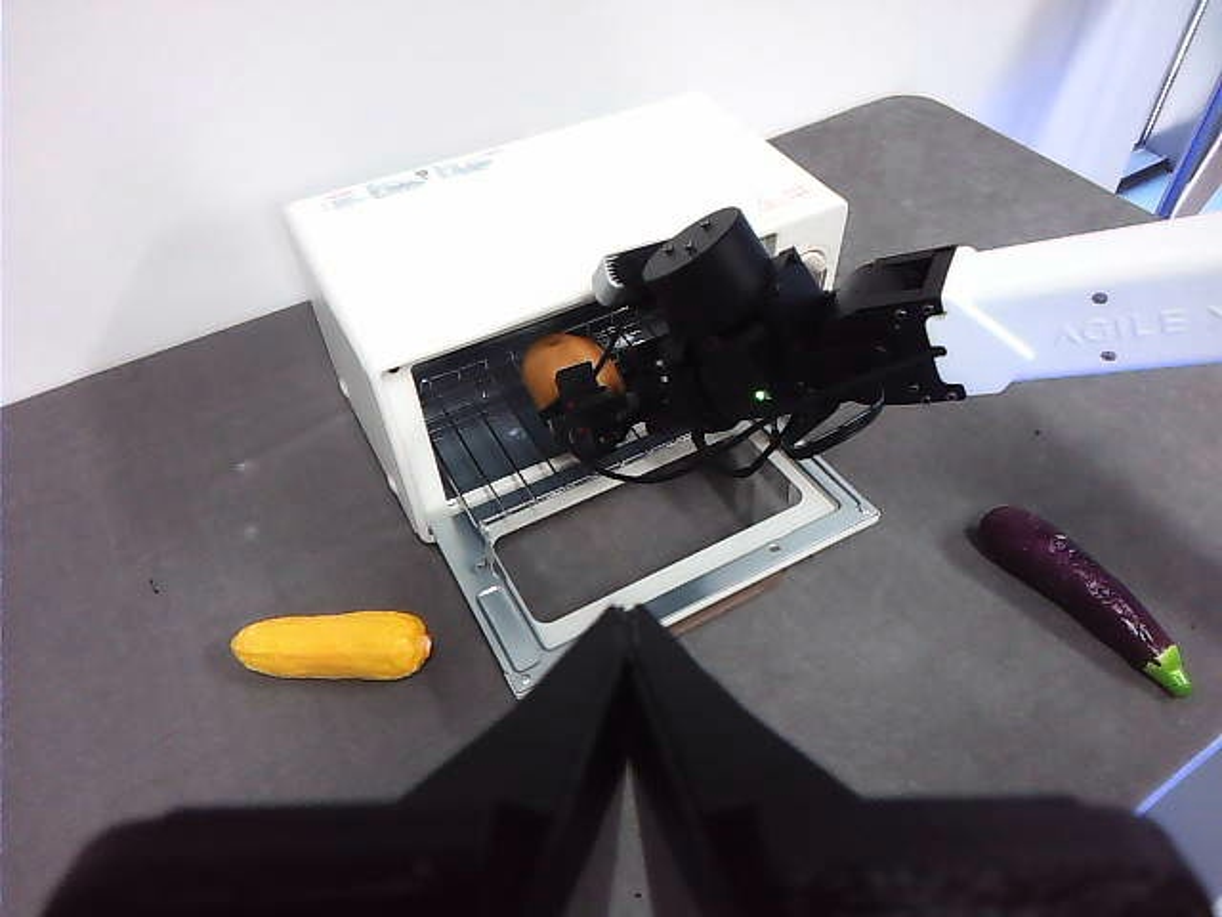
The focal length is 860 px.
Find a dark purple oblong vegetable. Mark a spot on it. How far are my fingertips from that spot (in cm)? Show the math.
Where the fingertips would meet: at (632, 668), depth ≈ 12.3 cm
Dark purple oblong vegetable: at (1024, 543), depth ≈ 62.4 cm
Ahead = object depth − fingertip depth = 62.4 − 12.3 = 50.1 cm
Right of the fingertips ≈ 28.5 cm
Down from the fingertips ≈ 3.0 cm
Total distance = √(ahead² + right² + down²) = √(50.1² + 28.5² + 3.0²) = 57.7 cm
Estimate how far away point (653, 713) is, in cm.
9.8
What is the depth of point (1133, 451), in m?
0.717
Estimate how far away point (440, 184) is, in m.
0.637
